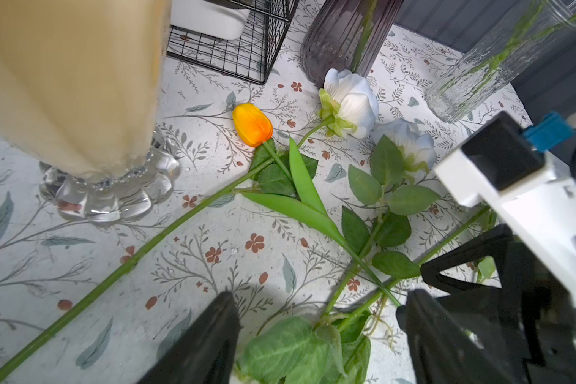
<question>Which side of the orange bud flower at pixel (252, 124), right or left in the camera view, faces away from the purple vase at pixel (354, 21)?</question>
<answer>left</answer>
<question>Judging by the camera image, is 'the gripper is not to the right of the purple vase at pixel (354, 21)' false or true?</question>
<answer>true</answer>
